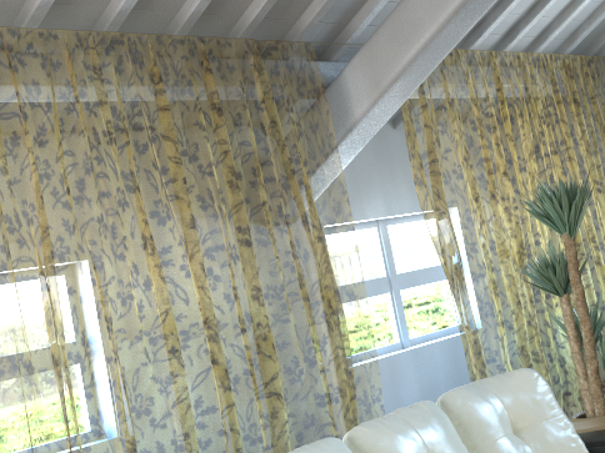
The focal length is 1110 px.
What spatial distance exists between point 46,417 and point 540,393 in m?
6.23

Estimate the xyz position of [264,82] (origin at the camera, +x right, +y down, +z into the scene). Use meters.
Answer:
(-0.54, -2.06, 15.92)

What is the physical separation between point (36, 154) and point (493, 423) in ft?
21.9

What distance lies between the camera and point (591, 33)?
8.47 meters

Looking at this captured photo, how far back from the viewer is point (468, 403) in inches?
144

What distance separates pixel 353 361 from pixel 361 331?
0.63m

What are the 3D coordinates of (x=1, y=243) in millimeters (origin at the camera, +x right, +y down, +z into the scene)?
(-2452, 132, 9444)

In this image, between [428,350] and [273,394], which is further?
[273,394]

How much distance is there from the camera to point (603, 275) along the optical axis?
1979 cm

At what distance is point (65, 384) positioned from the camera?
867cm

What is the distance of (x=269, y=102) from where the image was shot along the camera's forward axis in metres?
15.9

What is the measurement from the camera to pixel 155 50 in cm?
1033

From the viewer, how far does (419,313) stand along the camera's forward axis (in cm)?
804

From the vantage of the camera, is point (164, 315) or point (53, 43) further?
point (164, 315)

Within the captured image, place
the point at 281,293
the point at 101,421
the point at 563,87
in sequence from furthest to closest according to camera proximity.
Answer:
the point at 563,87
the point at 281,293
the point at 101,421

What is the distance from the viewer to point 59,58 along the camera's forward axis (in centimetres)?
1007

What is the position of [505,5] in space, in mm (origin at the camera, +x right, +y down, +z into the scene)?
(1346, -1469, 7207)

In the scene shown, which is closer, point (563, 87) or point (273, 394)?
point (273, 394)

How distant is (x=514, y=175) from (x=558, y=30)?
20.2 feet

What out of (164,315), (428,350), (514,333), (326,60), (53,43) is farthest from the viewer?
(164,315)

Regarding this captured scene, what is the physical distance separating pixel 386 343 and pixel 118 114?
12.9 feet

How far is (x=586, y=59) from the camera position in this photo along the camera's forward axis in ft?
49.4

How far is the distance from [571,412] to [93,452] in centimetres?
573
